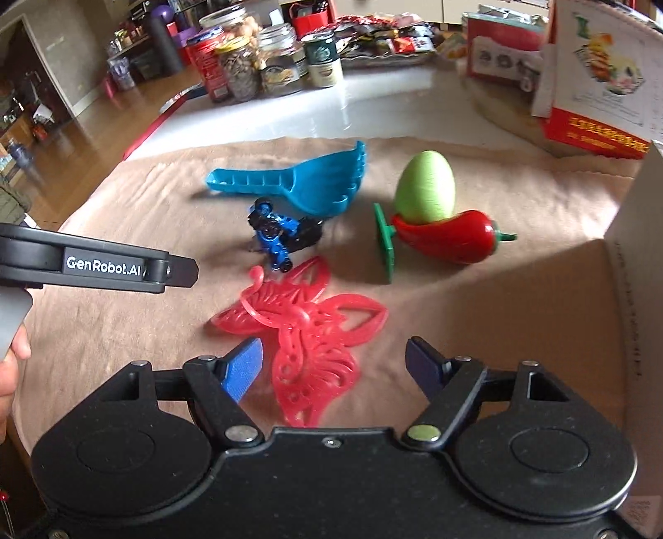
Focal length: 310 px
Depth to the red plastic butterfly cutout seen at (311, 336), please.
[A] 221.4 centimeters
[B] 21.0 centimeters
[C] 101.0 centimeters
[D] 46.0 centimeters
B
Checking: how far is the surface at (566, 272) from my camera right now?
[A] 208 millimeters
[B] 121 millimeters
A
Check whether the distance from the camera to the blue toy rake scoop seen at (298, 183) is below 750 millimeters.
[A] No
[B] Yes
B
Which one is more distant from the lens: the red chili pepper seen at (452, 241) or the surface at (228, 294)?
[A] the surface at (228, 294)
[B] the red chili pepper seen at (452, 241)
A
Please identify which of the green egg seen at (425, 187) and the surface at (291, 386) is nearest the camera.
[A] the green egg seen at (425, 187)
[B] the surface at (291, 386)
B
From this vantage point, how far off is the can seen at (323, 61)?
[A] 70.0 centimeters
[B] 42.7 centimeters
B
